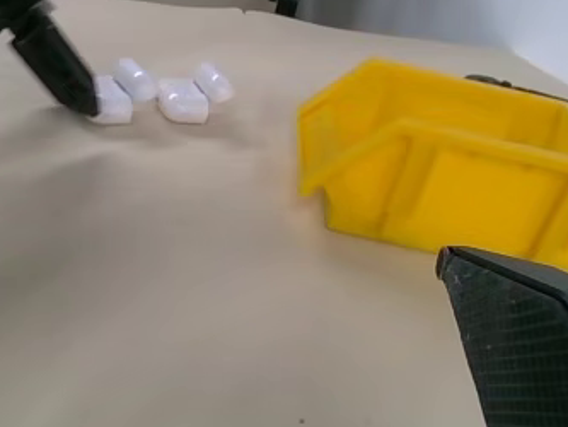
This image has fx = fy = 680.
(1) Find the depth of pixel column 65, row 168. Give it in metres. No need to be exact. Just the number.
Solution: 0.39
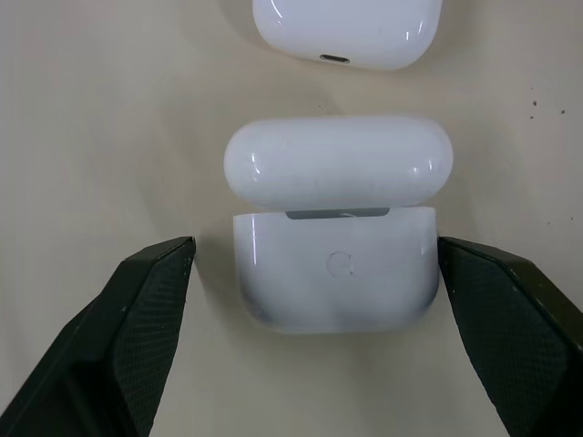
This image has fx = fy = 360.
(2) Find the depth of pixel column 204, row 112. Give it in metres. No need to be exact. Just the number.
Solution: 0.11
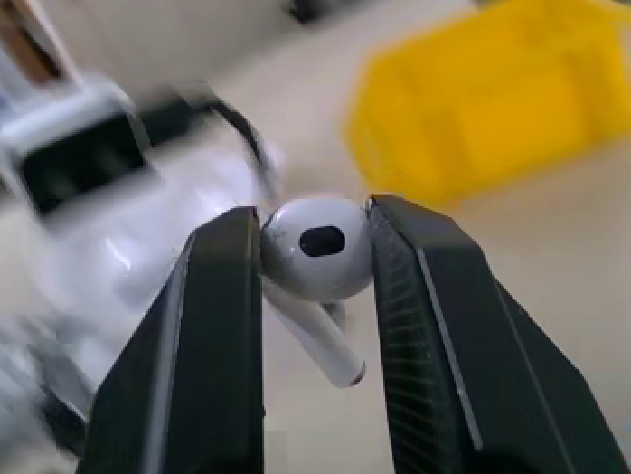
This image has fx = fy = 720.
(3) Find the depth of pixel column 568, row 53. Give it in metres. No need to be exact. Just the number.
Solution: 0.42
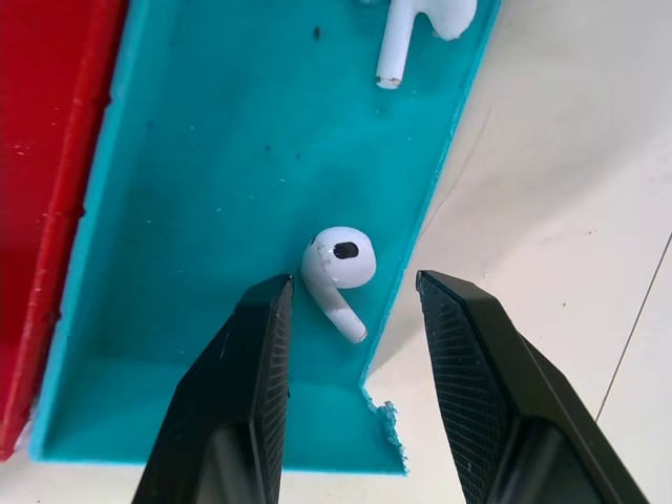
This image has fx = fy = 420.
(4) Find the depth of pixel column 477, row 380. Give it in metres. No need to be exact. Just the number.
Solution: 0.07
